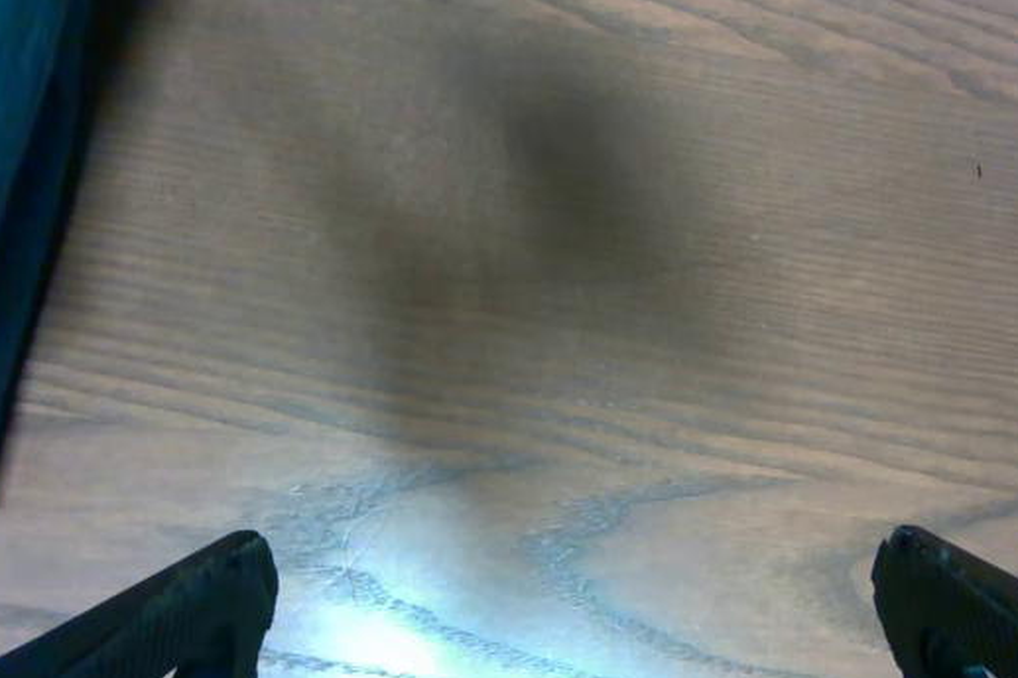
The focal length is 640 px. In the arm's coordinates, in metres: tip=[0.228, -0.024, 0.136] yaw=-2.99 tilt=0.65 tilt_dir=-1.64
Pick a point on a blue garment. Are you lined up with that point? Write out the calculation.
Blue garment: pixel (14, 20)
Going straight down, the gripper lands at: (508, 493)
Gap right in the picture ≈ -0.144 m
Gap up in the picture ≈ 0.131 m
Picture right, in the arm's axes = (cos(yaw), sin(yaw)) = (cos(-2.99), sin(-2.99)) = (-0.989, -0.151)
Picture up, in the arm's axes = (-sin(yaw), cos(yaw)) = (0.151, -0.989)
Move = gap right × picture right + gap up × picture up = -0.144 × (-0.989, -0.151) + 0.131 × (0.151, -0.989) = (0.162, -0.108) m
Target = tip + move = (0.228, -0.024) + (0.162, -0.108) = (0.390, -0.132) m
Length of the move = √(0.162² + (-0.108)²) = 0.195 m
Lined up (within 0.02 m)? 0.195 ≥ 0.02, so no
